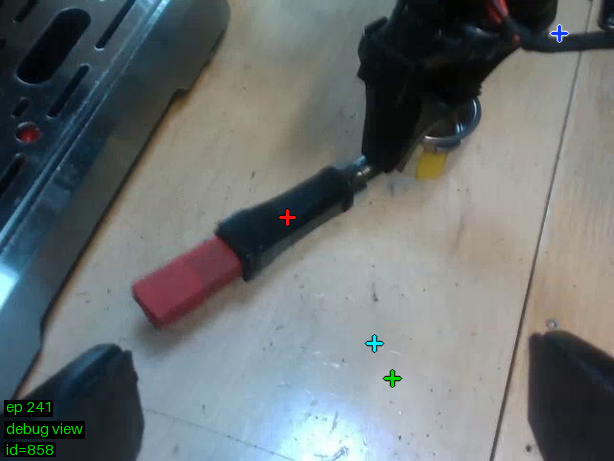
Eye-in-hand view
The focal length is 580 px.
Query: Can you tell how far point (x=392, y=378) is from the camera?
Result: Approx. 12.0 inches
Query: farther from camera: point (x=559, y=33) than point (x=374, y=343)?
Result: Yes
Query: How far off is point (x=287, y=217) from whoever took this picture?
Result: Approx. 11.3 inches
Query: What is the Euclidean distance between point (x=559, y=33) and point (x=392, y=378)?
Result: Approx. 11.5 inches
